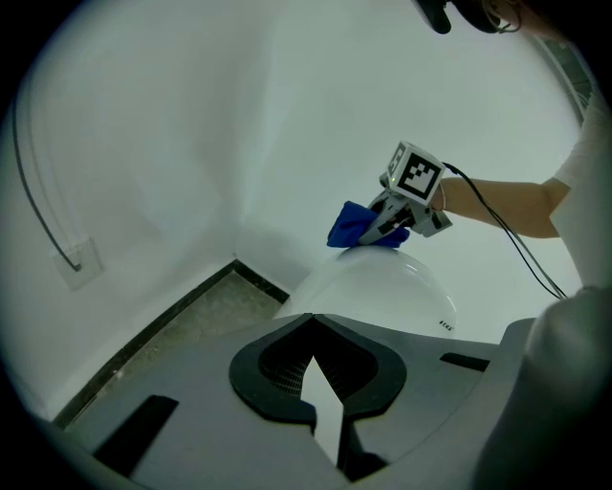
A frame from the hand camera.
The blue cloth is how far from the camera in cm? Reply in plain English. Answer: That's 26.5 centimetres.
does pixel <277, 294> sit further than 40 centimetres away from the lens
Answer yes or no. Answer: Yes.
